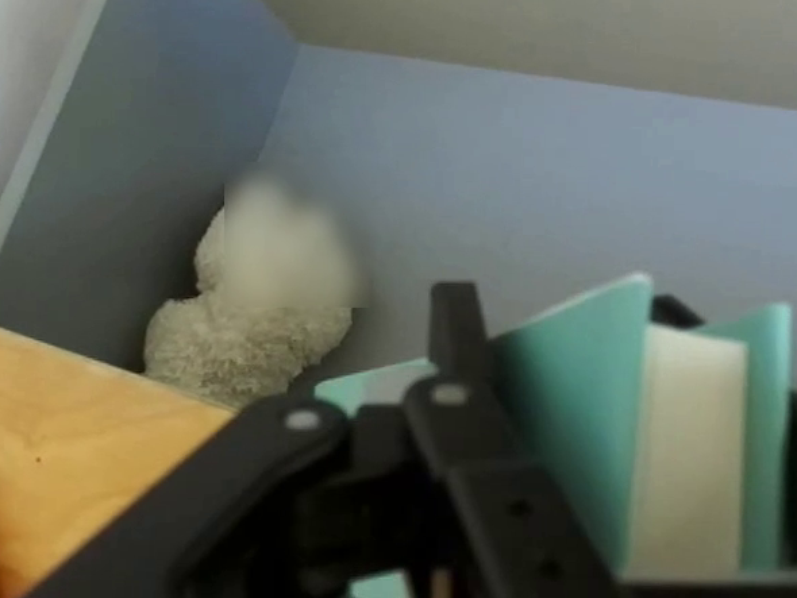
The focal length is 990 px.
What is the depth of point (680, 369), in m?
0.13
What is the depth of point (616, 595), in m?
0.08
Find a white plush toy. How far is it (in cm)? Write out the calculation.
Pixel: (237, 338)
Opposite edges: (196, 268), (330, 349)
Apparent span = √((330 − 196)² + (349 − 268)²) = 157 px
Actual span ≈ 8.1 cm
Distance from the camera = focal length × actual span ÷ apparent span = 990 × 8.1 ÷ 157 = 51.1 cm
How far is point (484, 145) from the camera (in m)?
0.54
